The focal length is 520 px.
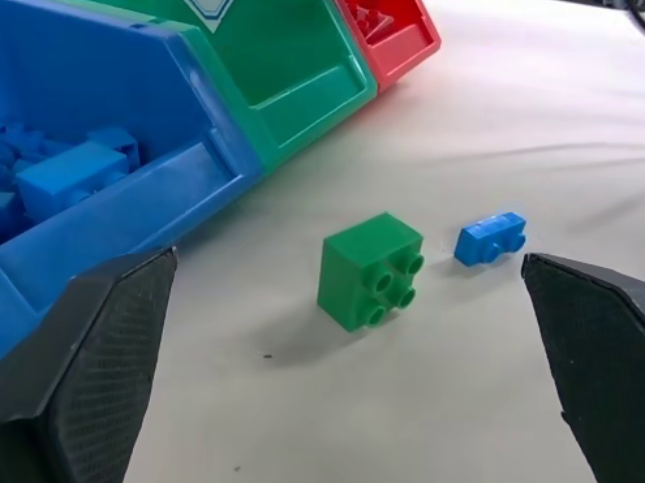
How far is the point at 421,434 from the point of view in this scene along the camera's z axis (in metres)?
0.152

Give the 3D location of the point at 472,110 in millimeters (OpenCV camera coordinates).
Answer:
(104, -92, 356)

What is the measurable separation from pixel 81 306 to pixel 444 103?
333 mm

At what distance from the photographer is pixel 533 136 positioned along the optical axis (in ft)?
1.079

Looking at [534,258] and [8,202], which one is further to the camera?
[8,202]

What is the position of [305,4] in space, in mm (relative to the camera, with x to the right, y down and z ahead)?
(-10, -135, 288)

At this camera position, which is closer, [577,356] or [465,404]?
[577,356]

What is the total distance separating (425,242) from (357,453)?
0.110 metres

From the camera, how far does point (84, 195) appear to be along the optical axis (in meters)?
0.163

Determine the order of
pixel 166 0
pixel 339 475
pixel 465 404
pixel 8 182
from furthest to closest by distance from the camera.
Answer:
pixel 166 0 > pixel 8 182 > pixel 465 404 > pixel 339 475

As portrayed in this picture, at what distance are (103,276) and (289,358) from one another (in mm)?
104

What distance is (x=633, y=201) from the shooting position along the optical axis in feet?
0.889

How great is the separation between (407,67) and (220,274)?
0.692ft

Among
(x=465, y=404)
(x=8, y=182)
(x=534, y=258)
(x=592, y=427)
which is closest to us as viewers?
(x=592, y=427)

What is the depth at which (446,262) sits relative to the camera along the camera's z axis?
221mm

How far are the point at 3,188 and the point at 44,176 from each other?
2.16 inches

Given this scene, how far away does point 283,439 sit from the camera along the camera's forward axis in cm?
14.7

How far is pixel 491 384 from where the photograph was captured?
16.9 cm

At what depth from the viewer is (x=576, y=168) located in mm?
297

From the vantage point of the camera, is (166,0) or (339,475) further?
(166,0)

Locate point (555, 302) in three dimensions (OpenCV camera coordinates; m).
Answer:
(0.041, 0.011, 0.091)

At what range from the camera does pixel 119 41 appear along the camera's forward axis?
0.658ft

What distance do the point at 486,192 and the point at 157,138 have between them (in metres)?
0.166
